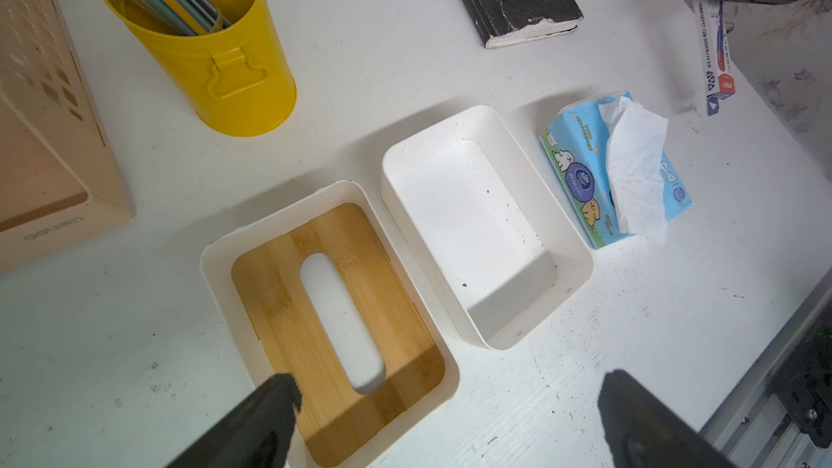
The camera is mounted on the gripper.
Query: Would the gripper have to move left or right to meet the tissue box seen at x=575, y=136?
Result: Right for the tissue box seen at x=575, y=136.
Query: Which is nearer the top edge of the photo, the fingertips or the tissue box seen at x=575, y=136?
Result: The tissue box seen at x=575, y=136 is nearer the top of the photo than the fingertips.
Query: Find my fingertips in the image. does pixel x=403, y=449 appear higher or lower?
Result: In the image, pixel x=403, y=449 appears lower than the fingertips.
